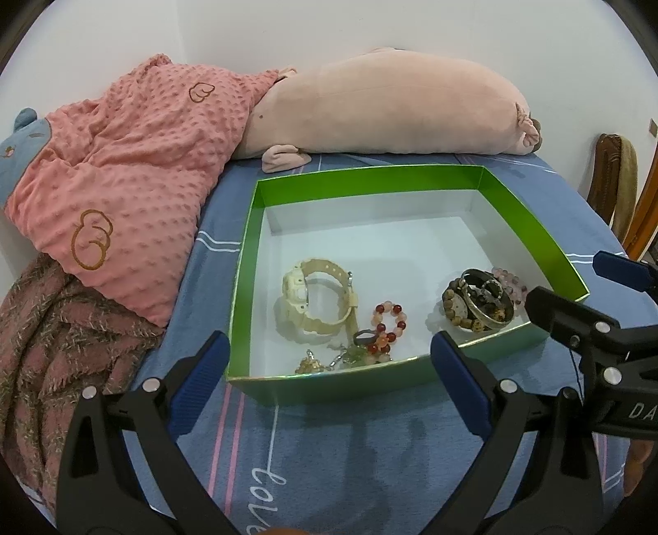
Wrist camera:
Operator: Estimate the camera's range to the spot at pixel column 376, row 176.
Robot: Approximately 10.1 inches
Operator: Seen from the camera, which is farther off, the spot at pixel column 122, row 183 or the spot at pixel column 284, row 469?
Robot: The spot at pixel column 122, row 183
Operator: When you look at this picture and think about how far things are from the camera, which would you say is nearer, the spot at pixel column 415, row 212 or the spot at pixel column 252, row 440?
Robot: The spot at pixel column 252, row 440
Operator: For the log: distance between the spot at pixel column 252, row 440 and the spot at pixel column 376, row 176?
Robot: Approximately 10.7 inches
Operator: Tell me the distance from the viewpoint to the spot at pixel column 121, row 176.
Robot: Approximately 8.3 inches
Operator: How far apart are the spot at pixel column 315, row 198 and the spot at pixel column 121, row 176 in real space, point to point?
Robot: Approximately 9.5 inches
Operator: How far away does the spot at pixel column 315, row 198 sit from the point where this was shot?
Robot: Approximately 10.7 inches
